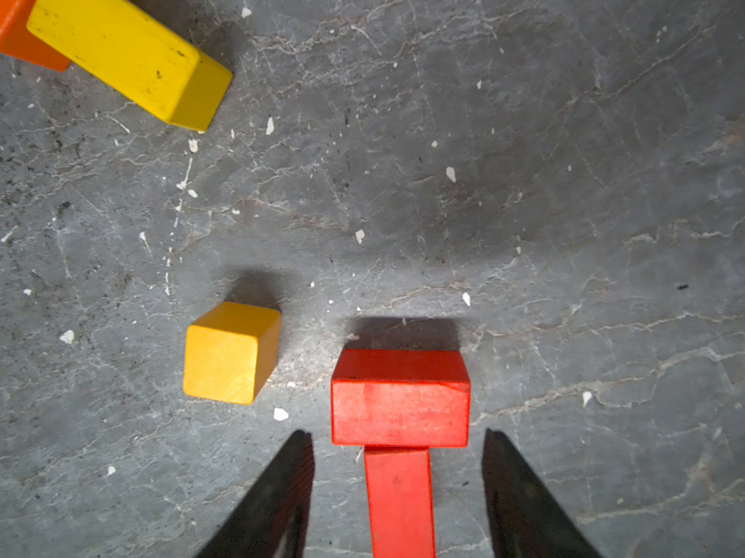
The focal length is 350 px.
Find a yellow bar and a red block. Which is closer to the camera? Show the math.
Yellow bar: pixel (93, 27), depth ≈ 12.7 cm
Red block: pixel (398, 392), depth ≈ 15.1 cm
Comparison: 12.7 < 15.1
Closer: yellow bar
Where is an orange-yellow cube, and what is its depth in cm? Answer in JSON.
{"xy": [230, 361], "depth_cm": 14.7}
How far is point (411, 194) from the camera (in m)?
0.17
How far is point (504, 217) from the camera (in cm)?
16.7
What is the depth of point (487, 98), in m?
0.16
